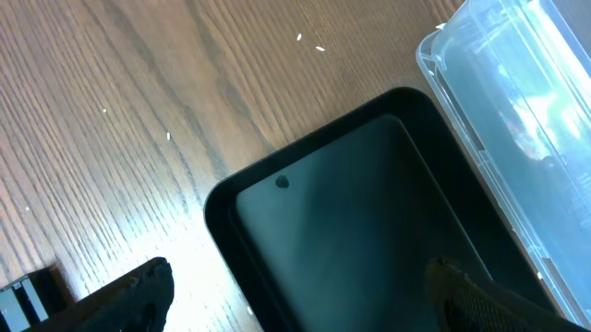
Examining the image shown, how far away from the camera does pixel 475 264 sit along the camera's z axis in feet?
0.841

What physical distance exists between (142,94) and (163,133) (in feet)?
0.127

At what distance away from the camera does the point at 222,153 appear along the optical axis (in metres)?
0.255

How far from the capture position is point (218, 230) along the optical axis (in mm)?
224

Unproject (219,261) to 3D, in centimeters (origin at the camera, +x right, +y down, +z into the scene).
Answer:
(-6.4, 7.8, 24.6)

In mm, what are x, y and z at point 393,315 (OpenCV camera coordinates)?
(80, 124, 248)

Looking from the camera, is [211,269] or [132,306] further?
[211,269]

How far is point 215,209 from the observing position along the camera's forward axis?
0.745 ft

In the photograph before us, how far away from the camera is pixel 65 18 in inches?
10.13

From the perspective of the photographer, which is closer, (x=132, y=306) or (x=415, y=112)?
(x=132, y=306)

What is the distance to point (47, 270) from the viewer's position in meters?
0.237

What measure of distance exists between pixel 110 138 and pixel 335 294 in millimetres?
229

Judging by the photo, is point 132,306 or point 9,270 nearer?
point 132,306

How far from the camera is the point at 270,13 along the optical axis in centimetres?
26.9

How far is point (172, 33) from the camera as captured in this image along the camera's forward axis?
262mm

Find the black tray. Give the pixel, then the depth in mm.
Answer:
(351, 231), 252 mm

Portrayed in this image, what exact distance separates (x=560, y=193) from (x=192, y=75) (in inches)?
13.43

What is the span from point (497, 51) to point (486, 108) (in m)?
0.056
